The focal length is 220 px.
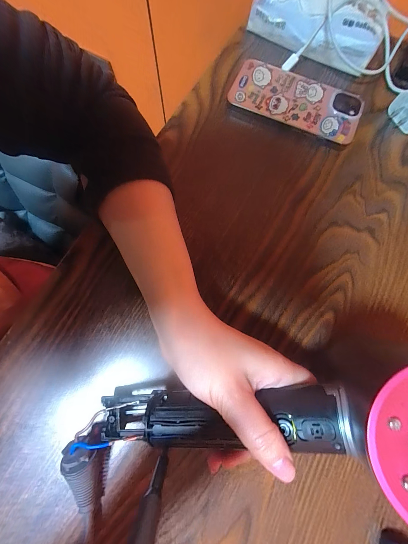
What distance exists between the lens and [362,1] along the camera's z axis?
0.226 metres

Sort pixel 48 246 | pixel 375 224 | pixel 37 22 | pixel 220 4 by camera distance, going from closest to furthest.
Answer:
pixel 37 22, pixel 220 4, pixel 375 224, pixel 48 246

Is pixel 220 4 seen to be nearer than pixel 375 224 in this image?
Yes

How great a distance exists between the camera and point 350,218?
0.226 metres

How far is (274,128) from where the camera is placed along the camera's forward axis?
0.246m

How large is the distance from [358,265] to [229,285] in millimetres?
127

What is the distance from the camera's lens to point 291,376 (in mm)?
145

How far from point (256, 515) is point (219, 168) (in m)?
0.305

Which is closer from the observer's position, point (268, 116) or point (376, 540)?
point (376, 540)

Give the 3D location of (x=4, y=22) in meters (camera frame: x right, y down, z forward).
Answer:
(-0.125, -0.157, 0.141)

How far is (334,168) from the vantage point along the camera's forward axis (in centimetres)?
23.8

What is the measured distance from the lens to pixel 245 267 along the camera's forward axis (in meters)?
0.214

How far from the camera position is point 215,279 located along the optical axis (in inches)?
8.40

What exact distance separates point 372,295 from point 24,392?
31.8 cm

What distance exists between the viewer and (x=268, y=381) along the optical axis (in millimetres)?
141

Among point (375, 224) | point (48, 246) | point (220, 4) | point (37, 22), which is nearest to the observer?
point (37, 22)

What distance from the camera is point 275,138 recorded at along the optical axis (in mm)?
245

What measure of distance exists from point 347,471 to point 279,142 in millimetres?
308

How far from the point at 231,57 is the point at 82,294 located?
0.315 metres

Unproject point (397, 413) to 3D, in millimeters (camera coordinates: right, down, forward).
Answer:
(88, 64, 102)

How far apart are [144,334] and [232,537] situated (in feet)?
0.537

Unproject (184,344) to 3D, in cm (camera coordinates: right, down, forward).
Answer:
(-1.2, 4.6, 14.1)

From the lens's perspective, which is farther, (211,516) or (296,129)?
(296,129)
